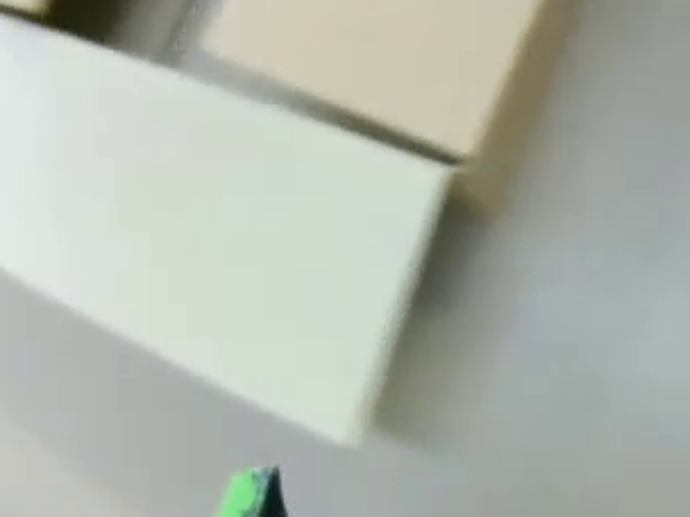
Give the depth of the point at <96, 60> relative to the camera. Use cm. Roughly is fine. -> 39
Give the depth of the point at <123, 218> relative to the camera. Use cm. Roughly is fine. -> 38
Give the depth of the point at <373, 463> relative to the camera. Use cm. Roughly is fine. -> 42
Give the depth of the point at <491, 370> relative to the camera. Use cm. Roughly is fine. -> 41
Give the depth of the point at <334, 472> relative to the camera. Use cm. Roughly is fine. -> 43
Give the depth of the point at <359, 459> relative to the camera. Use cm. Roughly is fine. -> 43
